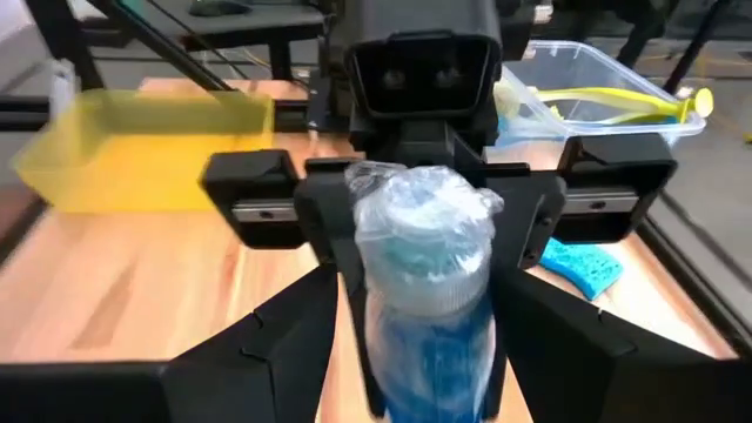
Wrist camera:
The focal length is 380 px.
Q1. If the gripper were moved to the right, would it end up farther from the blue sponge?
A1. no

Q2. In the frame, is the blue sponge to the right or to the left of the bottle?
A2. right

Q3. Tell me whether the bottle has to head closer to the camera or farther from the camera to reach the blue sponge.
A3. farther

